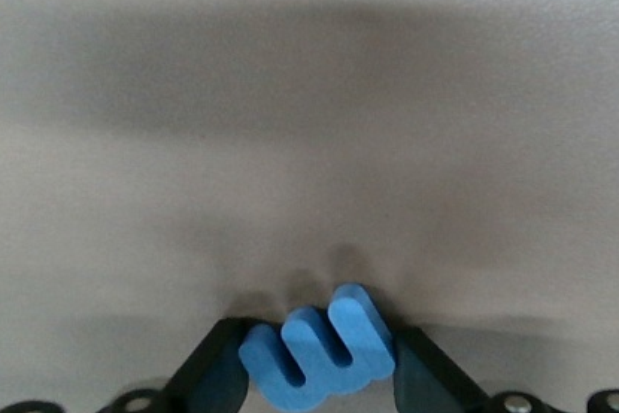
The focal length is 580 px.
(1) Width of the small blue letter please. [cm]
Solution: 2.4 cm
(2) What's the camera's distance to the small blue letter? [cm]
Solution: 14.1 cm
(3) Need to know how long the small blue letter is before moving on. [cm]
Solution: 3.6 cm
